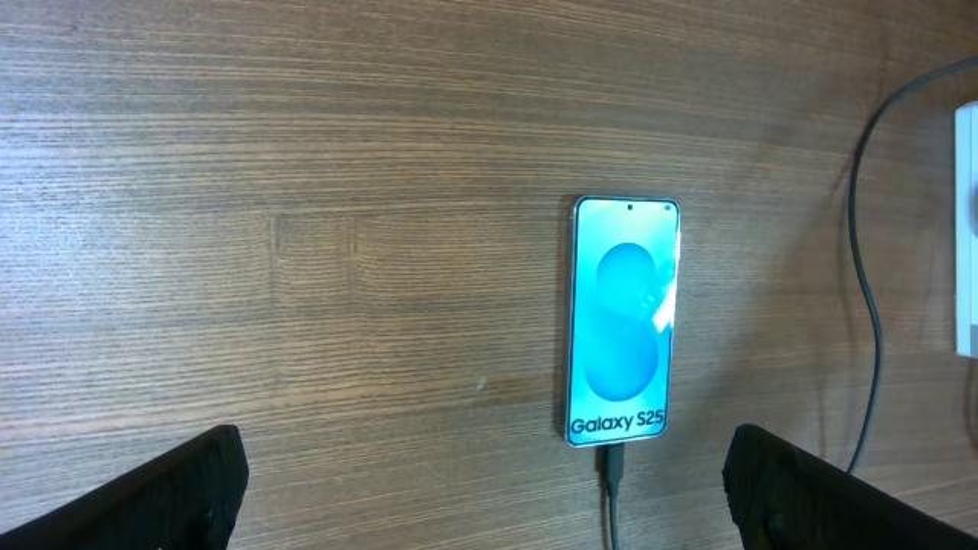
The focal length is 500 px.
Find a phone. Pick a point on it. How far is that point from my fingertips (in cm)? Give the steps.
Where the fingertips would meet: pixel (484, 451), depth ≈ 9.5 cm
Phone: pixel (622, 228), depth ≈ 28.7 cm
Ahead = object depth − fingertip depth = 28.7 − 9.5 = 19.2 cm
Right of the fingertips ≈ 7.8 cm
Down from the fingertips ≈ -6.2 cm
Distance = √(ahead² + right² + down²) = √(19.2² + 7.8² + (-6.2)²) = 21.6 cm
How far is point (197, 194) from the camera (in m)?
0.224
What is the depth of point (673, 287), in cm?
30.2
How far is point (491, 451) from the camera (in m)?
0.283
